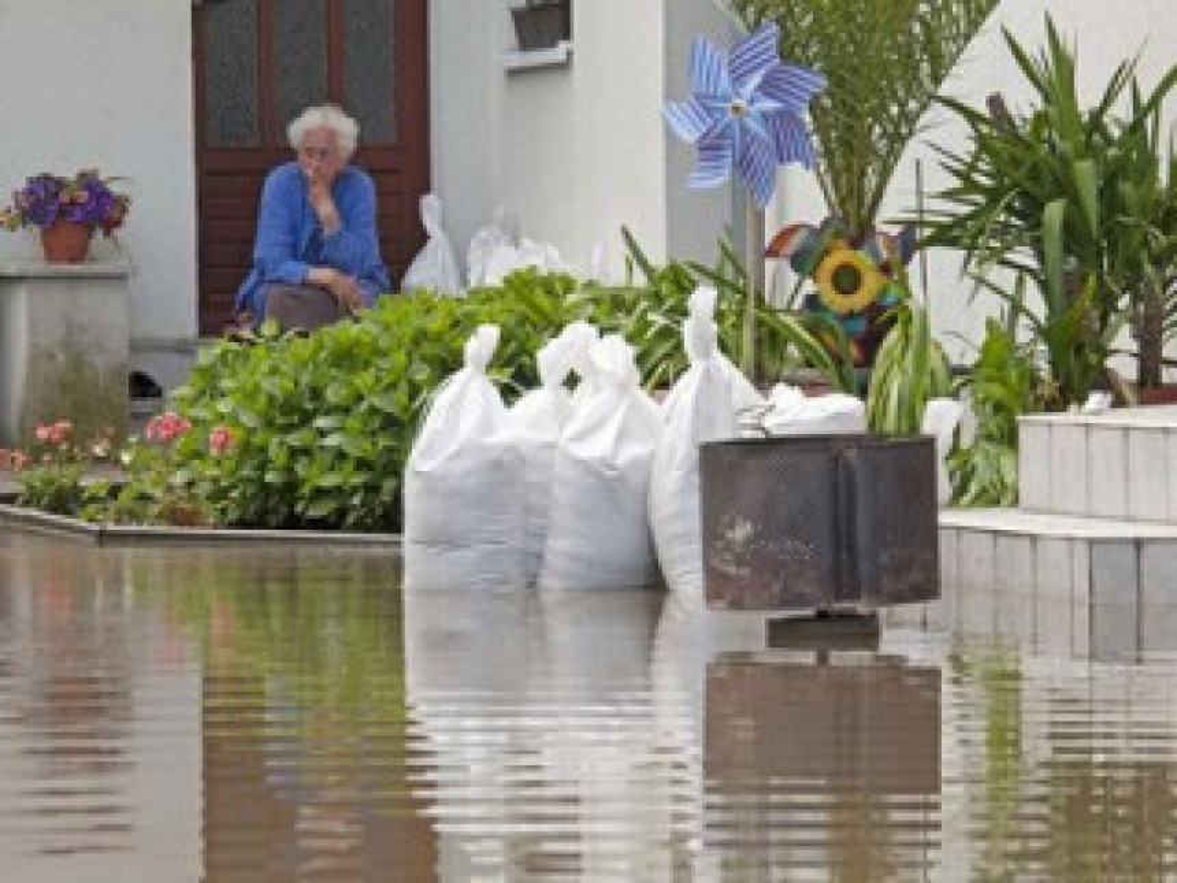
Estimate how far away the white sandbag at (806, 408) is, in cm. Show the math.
Edges: (762, 417), (866, 417)
Actual size ~ 31.0 cm
Size in the image = 866 - 762 = 104 px
Focal length ~ 4670 px
Depth = focal length * actual size / size in the image = 4670 * 31.0 / 104 = 1392.0 cm
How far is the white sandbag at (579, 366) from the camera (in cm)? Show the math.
Edges: (570, 325), (578, 406)
Actual size ~ 24.3 cm
Size in the image = sqrt((578 - 570)**2 + (406 - 325)**2) = 81 px
Depth = focal length * actual size / size in the image = 4670 * 24.3 / 81 = 1401.0 cm
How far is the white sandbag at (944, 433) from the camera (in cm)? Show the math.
Edges: (957, 400), (940, 507)
Actual size ~ 33.2 cm
Size in the image = sqrt((957 - 940)**2 + (507 - 400)**2) = 108 px
Depth = focal length * actual size / size in the image = 4670 * 33.2 / 108 = 1435.6 cm
